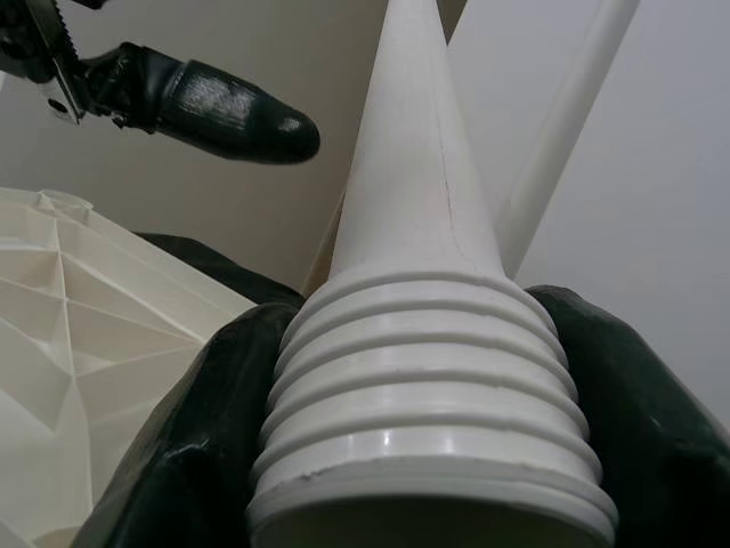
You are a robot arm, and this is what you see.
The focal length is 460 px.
Prompt: Compared with point [398, 103], is point [591, 316] closer to the camera?
Response: yes

Prompt: Could you check if point [229, 97] is closer to the camera than 8 cm?
Response: no

Prompt: Can you tell how far point [212, 345] is from the camera? Answer in centimeters. Leave out the unit.
Response: 7.1

Prompt: How far does point [424, 227] lie from the point of view of this shot? Answer in centimeters. Leave out the unit.
Response: 8.0

Prompt: What's the distance to point [326, 432] from the camera position? Answer in centimeters. Leave out the unit.
Response: 5.6

Prompt: How far away from the viewer does point [508, 355] sit? Answer in centimeters. Leave out the unit.
Response: 6.1

